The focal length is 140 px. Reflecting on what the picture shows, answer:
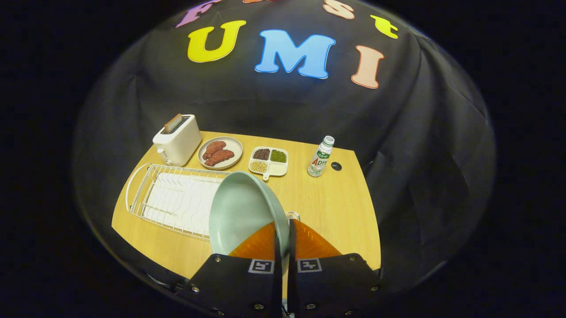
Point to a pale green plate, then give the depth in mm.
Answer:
(240, 207), 205 mm

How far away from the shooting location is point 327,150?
1.471ft

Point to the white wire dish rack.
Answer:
(172, 199)

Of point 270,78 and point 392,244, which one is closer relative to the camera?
point 270,78

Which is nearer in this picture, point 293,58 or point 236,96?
point 293,58

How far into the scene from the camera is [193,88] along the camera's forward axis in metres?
0.499

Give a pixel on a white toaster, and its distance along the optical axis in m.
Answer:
[178,138], 0.416 m

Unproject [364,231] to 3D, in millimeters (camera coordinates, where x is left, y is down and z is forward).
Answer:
(-273, 269, 408)

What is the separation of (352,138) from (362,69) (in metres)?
0.461

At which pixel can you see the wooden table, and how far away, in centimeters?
(335,207), 46.4 centimeters

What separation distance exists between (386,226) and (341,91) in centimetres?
93.3

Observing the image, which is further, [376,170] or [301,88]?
[376,170]

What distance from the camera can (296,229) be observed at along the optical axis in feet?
0.381

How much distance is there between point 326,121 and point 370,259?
74.1cm

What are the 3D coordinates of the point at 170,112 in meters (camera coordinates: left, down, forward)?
(0.669, -0.344, 0.574)

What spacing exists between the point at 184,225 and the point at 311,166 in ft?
1.639

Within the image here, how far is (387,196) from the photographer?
2.322 ft

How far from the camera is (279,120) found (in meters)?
0.710

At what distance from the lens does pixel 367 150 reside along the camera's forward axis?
825 mm

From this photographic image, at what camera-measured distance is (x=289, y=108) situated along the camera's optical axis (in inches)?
25.84

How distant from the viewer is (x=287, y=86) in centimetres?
55.7

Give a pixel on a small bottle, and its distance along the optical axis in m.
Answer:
[321,156], 0.464 m
